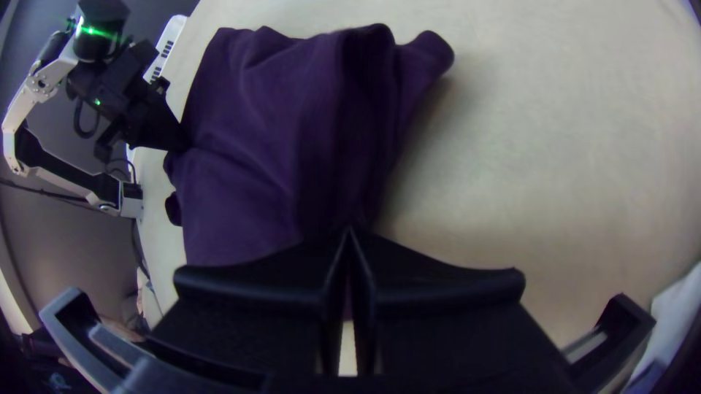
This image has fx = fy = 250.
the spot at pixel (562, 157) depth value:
9.0 centimetres.
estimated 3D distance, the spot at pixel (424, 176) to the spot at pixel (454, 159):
1.8 centimetres.
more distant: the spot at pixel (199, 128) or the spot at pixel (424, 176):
The spot at pixel (199, 128).
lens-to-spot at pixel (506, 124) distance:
10.8 centimetres.
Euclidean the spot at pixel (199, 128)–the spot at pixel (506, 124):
25.8 centimetres.
